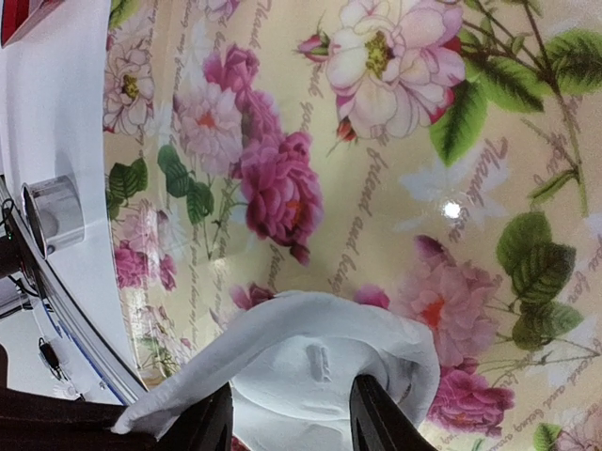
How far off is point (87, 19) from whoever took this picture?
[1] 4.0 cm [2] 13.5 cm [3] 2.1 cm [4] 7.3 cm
2
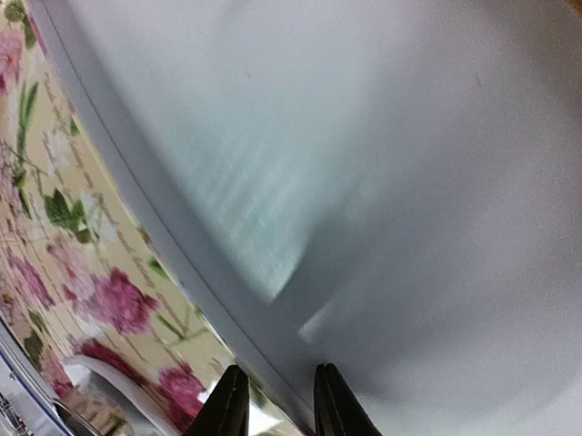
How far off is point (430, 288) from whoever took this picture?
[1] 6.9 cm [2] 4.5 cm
1
